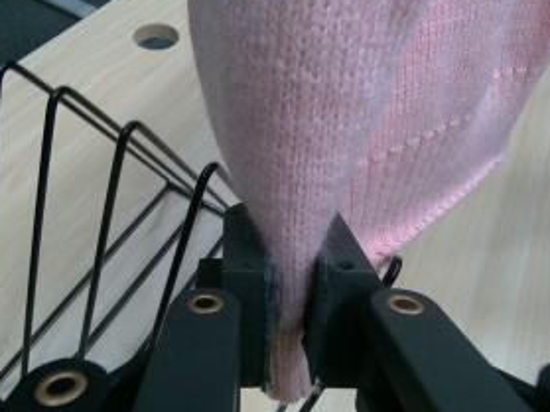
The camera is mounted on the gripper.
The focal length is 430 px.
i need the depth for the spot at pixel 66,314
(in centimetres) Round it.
28 centimetres.

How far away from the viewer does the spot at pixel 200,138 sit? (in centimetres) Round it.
39 centimetres or so.

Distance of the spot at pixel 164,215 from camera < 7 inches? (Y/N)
N

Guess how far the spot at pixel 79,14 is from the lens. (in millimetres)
1601 millimetres, roughly.

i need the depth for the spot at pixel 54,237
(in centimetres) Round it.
Depth: 31 centimetres.

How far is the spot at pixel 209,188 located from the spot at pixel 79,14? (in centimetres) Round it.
About 161 centimetres, straight-line.

